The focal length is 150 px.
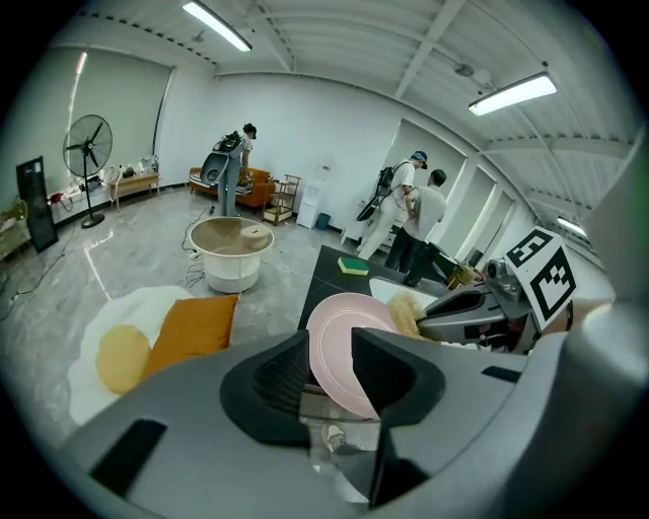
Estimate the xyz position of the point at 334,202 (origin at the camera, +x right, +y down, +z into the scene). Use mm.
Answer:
(146, -1044, 2821)

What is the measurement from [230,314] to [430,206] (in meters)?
2.058

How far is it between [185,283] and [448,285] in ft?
12.487

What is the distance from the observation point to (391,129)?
2.090 m

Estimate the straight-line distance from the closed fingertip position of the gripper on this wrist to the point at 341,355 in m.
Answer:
0.178

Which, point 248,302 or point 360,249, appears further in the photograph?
point 360,249

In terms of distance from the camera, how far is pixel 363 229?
95.68 inches

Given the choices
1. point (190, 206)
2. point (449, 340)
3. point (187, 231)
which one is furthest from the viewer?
point (190, 206)

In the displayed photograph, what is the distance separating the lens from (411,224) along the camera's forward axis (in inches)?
67.66

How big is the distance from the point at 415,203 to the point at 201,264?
7.562ft

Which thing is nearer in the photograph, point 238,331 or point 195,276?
point 238,331

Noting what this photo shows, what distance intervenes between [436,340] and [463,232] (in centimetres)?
406.4

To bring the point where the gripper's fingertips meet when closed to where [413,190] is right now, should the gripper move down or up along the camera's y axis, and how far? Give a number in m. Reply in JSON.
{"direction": "up", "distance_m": 0.843}

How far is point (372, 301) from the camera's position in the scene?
13.18 inches

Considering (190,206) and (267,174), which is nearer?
(190,206)

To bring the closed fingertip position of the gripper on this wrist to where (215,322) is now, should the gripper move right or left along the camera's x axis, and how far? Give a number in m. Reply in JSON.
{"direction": "left", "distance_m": 0.444}

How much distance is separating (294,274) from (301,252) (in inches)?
17.90

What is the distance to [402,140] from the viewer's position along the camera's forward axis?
7.209 feet

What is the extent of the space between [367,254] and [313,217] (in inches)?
45.92

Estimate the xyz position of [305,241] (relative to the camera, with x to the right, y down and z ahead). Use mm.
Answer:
(-308, -222, 2241)

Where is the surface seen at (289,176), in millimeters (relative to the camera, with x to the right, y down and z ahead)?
(-696, -1507, 2642)

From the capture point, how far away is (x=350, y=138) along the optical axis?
89.06 inches

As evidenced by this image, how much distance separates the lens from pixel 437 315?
146mm

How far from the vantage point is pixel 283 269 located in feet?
5.068

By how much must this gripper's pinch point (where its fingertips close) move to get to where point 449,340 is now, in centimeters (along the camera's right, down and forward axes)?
(12.8, 3.9, 1.9)

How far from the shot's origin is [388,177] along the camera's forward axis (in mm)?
1739

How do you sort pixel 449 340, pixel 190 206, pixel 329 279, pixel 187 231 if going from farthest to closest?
pixel 190 206 → pixel 187 231 → pixel 329 279 → pixel 449 340
